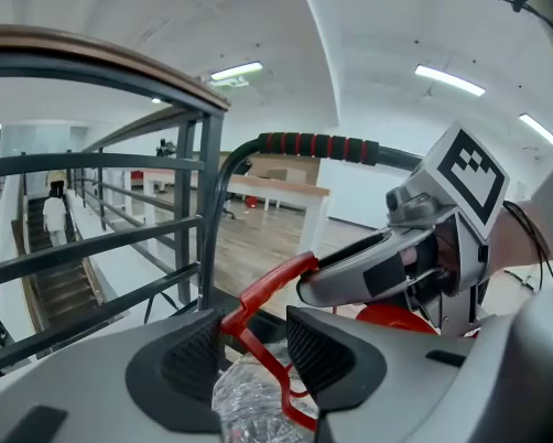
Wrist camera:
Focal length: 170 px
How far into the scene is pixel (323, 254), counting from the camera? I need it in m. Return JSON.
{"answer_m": 2.051}
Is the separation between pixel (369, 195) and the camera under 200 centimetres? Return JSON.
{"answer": false}
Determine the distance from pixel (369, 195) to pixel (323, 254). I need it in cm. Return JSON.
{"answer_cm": 274.7}
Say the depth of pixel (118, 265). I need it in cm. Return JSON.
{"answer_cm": 120.8}
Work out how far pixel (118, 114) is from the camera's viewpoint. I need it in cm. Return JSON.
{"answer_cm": 329.1}
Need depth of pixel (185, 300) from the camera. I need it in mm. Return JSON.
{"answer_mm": 724}
